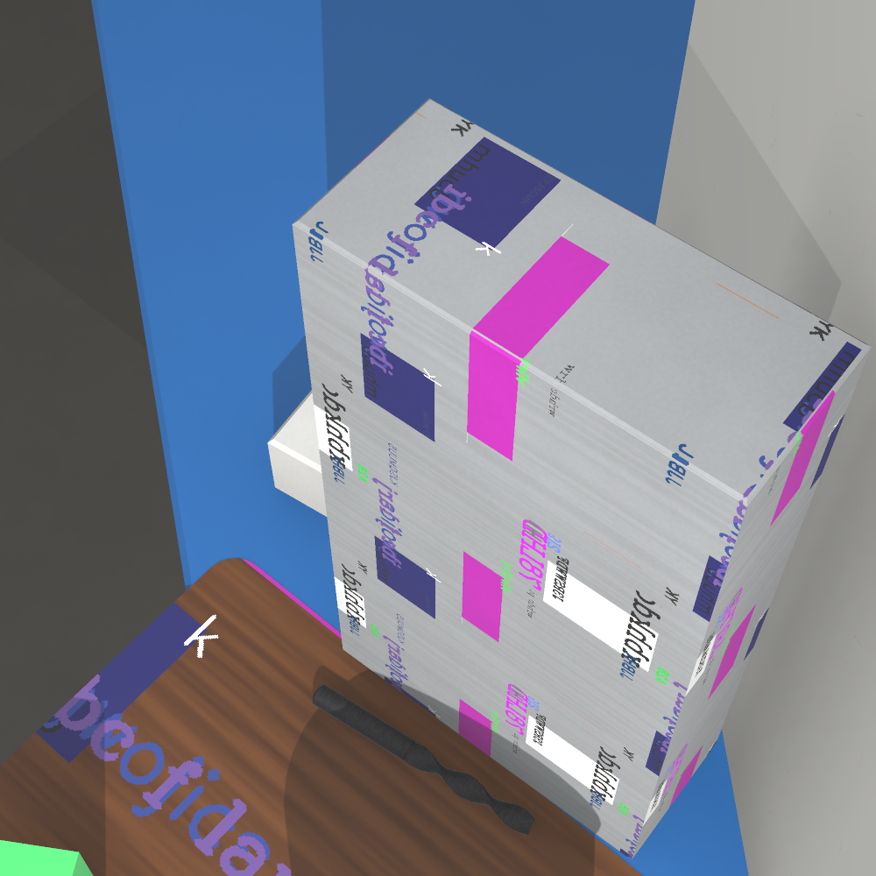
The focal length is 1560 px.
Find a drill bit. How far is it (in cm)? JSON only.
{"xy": [418, 756], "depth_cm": 40.1}
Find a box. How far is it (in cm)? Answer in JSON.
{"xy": [554, 460], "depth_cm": 27.3}
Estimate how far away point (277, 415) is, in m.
0.464
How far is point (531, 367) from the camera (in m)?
0.257
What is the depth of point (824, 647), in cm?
30.8
